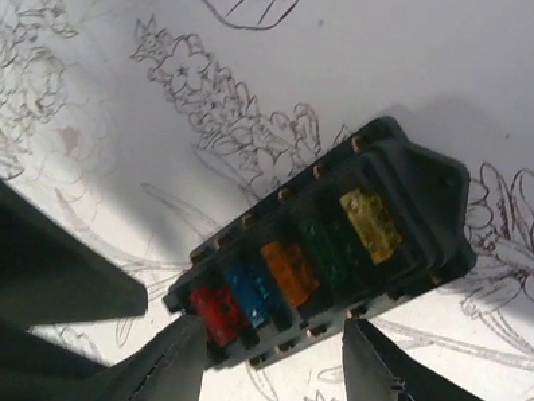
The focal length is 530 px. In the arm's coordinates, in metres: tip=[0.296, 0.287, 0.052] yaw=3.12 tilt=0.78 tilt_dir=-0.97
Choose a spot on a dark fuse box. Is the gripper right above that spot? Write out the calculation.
Dark fuse box: pixel (359, 234)
Where the gripper would land: (284, 314)
Gap right in the image ≈ 0.024 m
Gap up in the image ≈ 0.028 m
Image right, in the arm's axes = (cos(yaw), sin(yaw)) = (cos(3.12), sin(3.12)) = (-1.000, 0.022)
Image up, in the arm's axes = (-sin(yaw), cos(yaw)) = (-0.022, -1.000)
Move = gap right × image right + gap up × image up = 0.024 × (-1.000, 0.022) + 0.028 × (-0.022, -1.000) = (-0.025, -0.027) m
Target = tip + move = (0.296, 0.287) + (-0.025, -0.027) = (0.271, 0.260) m
Length of the move = √((-0.025)² + (-0.027)²) = 0.037 m
Lined up (within 0.02 m)? 0.037 ≥ 0.02, so no
